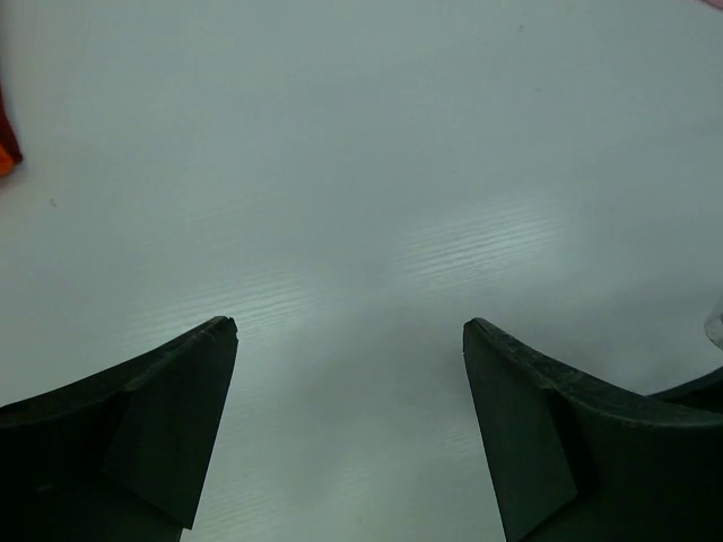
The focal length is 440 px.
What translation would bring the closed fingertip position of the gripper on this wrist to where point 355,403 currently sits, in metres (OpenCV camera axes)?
(-0.001, 0.070, 0.151)

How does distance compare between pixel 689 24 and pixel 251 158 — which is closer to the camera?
pixel 251 158

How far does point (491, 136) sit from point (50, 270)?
12.77 inches

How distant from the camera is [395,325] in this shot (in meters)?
0.31

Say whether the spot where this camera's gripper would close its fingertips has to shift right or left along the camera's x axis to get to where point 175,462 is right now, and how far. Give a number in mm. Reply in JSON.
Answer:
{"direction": "left", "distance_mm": 40}

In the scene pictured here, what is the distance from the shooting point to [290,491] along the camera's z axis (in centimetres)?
29.2

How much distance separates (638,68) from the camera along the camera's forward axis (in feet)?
1.12

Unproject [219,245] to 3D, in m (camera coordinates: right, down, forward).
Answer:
(-0.100, -0.022, 0.305)

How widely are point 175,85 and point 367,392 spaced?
0.840 ft

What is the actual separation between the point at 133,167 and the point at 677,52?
423mm

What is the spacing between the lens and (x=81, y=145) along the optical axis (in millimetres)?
304

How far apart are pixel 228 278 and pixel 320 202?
0.08 m

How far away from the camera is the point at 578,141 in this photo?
1.092 ft

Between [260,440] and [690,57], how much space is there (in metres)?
0.44

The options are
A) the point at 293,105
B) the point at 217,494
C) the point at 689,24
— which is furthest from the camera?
the point at 689,24

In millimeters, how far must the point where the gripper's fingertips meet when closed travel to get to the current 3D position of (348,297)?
158

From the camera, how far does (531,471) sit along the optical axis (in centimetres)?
9.1

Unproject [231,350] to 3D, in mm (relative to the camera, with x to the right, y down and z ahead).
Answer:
(-46, 25, 151)

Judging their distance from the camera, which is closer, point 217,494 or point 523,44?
point 217,494

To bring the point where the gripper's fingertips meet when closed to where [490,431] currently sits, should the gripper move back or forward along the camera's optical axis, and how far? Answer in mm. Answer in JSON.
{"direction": "back", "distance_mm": 30}

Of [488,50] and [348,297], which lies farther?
[488,50]

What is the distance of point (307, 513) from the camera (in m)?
0.29

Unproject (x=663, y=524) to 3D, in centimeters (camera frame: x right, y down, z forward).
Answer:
(3.8, 3.2, 5.6)

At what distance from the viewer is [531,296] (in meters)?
0.32

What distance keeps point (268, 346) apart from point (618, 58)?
345mm

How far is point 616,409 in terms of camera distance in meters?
0.07

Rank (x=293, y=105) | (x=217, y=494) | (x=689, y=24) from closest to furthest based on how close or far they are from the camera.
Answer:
(x=217, y=494) → (x=293, y=105) → (x=689, y=24)
